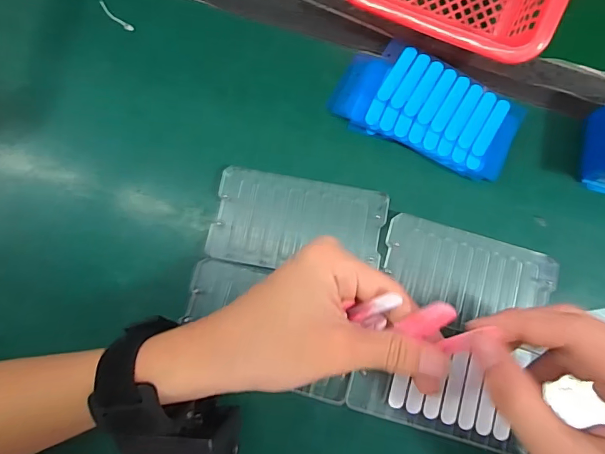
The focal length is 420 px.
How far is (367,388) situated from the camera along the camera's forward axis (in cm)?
28.4

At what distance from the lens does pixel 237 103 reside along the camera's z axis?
322mm

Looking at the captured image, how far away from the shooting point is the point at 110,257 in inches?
12.21

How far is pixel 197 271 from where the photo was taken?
0.30 m

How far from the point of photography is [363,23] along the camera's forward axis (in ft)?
1.06

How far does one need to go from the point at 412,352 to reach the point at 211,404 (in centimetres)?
12.6

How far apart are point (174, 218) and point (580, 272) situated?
0.978 ft

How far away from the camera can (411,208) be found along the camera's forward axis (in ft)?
1.01

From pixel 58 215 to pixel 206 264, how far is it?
0.11 metres

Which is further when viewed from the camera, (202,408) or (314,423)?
(314,423)

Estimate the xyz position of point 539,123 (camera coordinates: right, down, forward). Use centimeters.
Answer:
(18.5, -8.1, 30.8)

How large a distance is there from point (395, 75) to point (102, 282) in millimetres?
262

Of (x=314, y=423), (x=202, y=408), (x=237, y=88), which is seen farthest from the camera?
(x=237, y=88)

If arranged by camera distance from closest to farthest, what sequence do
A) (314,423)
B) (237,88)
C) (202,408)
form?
(202,408) → (314,423) → (237,88)

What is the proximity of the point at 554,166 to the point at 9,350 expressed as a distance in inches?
16.13

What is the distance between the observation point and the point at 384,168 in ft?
1.02

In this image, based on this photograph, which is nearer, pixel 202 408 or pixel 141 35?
pixel 202 408

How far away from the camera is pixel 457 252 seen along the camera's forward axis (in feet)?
0.96

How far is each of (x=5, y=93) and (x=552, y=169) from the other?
43.2 cm

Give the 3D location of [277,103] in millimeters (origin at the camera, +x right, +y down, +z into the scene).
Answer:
(-19, -96, 320)

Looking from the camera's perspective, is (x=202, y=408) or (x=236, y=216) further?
(x=236, y=216)

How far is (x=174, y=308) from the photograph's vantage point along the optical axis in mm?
313

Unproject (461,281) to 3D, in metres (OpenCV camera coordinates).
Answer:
(0.113, 0.038, 0.293)
